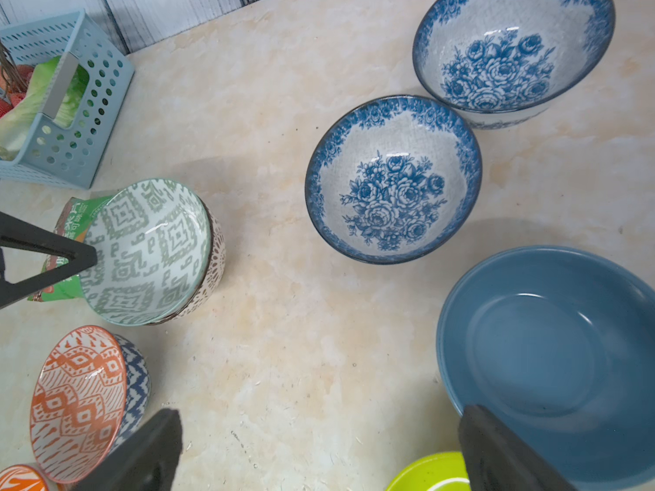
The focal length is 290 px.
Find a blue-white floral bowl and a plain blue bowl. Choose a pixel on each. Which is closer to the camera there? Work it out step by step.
Blue-white floral bowl: at (394, 166), depth ≈ 25.7 cm
Plain blue bowl: at (566, 346), depth ≈ 18.5 cm
Depths: 18.5 < 25.7
Closer to the camera: plain blue bowl
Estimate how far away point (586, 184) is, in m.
0.209
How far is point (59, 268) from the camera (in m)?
0.222
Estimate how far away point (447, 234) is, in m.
0.186
